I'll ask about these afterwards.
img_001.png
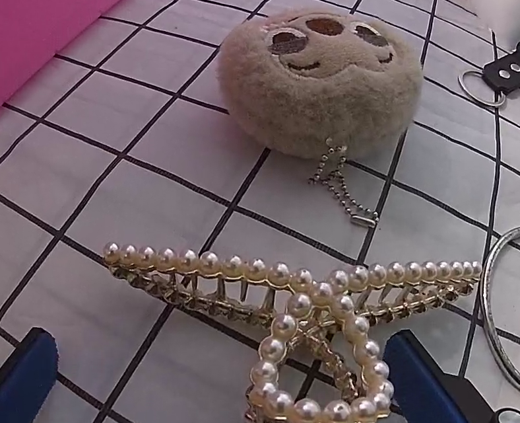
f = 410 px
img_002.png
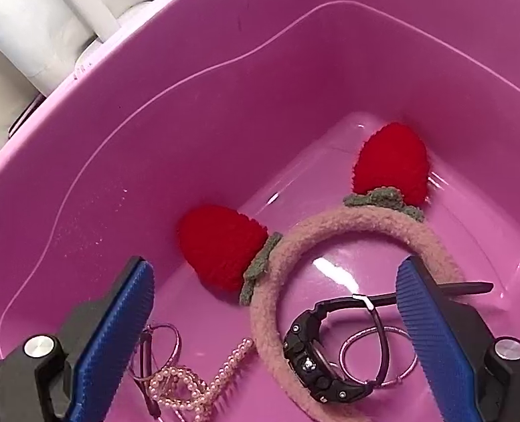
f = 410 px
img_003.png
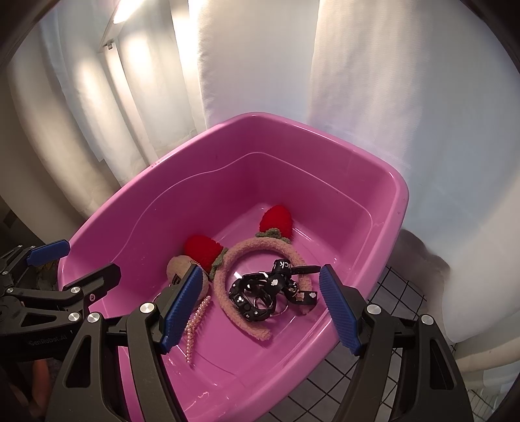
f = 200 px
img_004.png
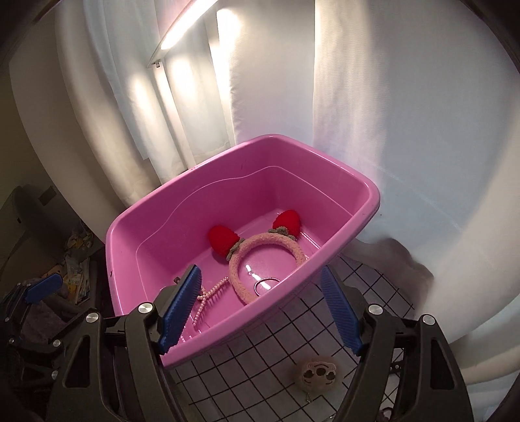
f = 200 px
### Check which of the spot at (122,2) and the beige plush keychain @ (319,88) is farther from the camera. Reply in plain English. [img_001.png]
Depth comparison of the spot at (122,2) and the beige plush keychain @ (319,88): the farther is the spot at (122,2).

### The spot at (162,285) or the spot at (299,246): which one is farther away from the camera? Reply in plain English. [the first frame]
Checking the spot at (162,285) against the spot at (299,246), the farther from the camera turns out to be the spot at (299,246).

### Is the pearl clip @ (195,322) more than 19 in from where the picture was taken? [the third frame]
No.

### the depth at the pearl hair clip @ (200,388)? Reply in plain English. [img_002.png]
Looking through the camera, the pearl hair clip @ (200,388) is about 10.8 in away.

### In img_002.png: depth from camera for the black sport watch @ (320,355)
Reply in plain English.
The estimated depth of the black sport watch @ (320,355) from the camera is 9.3 in.

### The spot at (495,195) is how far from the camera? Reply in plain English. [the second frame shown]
The depth of the spot at (495,195) is 10.2 in.

